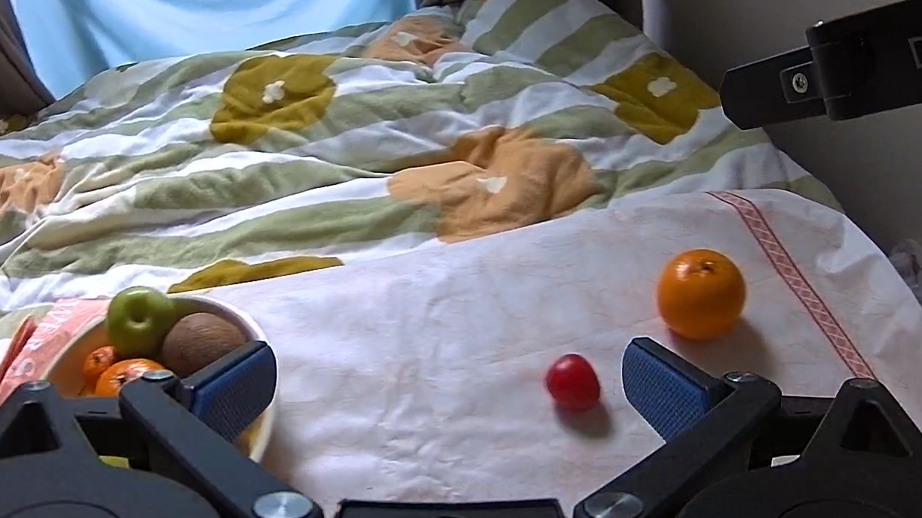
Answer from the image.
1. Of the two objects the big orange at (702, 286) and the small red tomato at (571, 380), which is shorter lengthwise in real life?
the small red tomato
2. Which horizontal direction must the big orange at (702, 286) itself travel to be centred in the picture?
left
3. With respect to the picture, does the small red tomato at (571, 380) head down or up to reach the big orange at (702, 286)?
up
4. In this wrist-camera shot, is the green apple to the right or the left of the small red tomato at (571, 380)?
left
